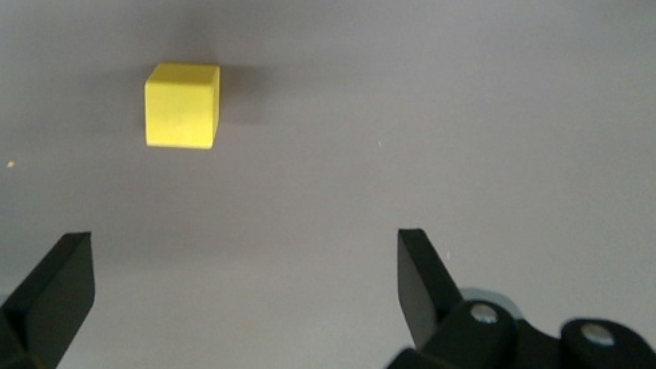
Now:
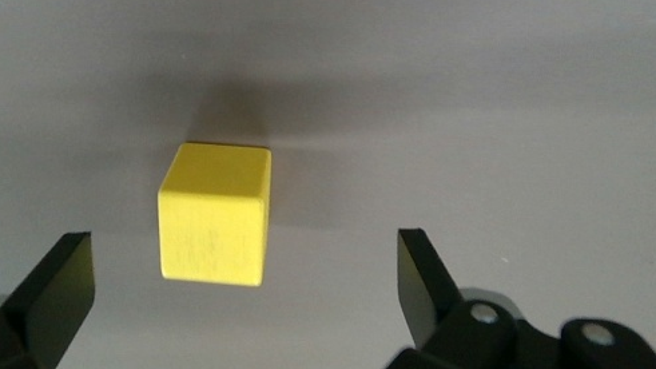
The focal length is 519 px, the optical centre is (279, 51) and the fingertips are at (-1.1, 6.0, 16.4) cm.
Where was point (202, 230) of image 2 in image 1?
[173, 108]
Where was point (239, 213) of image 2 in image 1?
[198, 94]
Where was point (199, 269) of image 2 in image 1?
[171, 137]
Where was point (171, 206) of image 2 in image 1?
[154, 90]
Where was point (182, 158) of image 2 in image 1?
[160, 69]
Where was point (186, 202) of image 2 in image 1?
[163, 87]
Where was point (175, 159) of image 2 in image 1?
[155, 70]
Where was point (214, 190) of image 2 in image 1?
[182, 81]
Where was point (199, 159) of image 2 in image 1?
[171, 68]
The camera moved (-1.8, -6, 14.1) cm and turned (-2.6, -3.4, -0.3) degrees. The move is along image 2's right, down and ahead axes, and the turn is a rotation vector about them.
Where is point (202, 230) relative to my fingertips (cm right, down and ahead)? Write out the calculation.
In image 1: (173, 108)
Lens distortion: small
Corrected for the turn = (173, 108) rotated by (2.6, 3.4, 0.3) degrees = (205, 83)
Shift in y = 83 - 230 = -147 px
Pixels from centre = 83 - 51 = 32 px
Depth = (focal length · move down - pixels from centre · move ahead) / shift = (519 · (-6) - 32 · 14.1) / (-147) = (-3114 - 451.2) / (-147) = -3565.2 / (-147) = 24.3 cm
Right of the camera = (x - centre x) · depth / focal length = (202 - 279) · 24.3 / 519 = -3.6 cm
Down from the camera = (y - centre y) · depth / focal length = (230 - 51) · 24.3 / 519 = 8.4 cm
From the fingertips = (right, down, depth) - fingertips = (-3.6, 8.4, 24.3) - (-1.1, 6.0, 16.4) = (-2.5, 2.4, 7.9) cm
Would the fingertips close on that exact spot? no
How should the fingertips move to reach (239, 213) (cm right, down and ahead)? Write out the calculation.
In image 1: (198, 94)
Lens distortion: small
Corrected for the turn = (198, 94) rotated by (2.6, 3.4, 0.3) degrees = (229, 70)
Shift in y = 70 - 213 = -143 px
Pixels from centre = 70 - 51 = 19 px
Depth = (focal length · move down - pixels from centre · move ahead) / shift = (519 · (-6) - 19 · 14.1) / (-143) = (-3114 - 267.9) / (-143) = -3381.9 / (-143) = 23.6 cm
Right of the camera = (x - centre x) · depth / focal length = (239 - 279) · 23.6 / 519 = -1.8 cm
Down from the camera = (y - centre y) · depth / focal length = (213 - 51) · 23.6 / 519 = 7.4 cm
From the fingertips = (right, down, depth) - fingertips = (-1.8, 7.4, 23.6) - (-1.1, 6.0, 16.4) = (-0.7, 1.4, 7.2) cm
Would the fingertips close on that exact spot? no
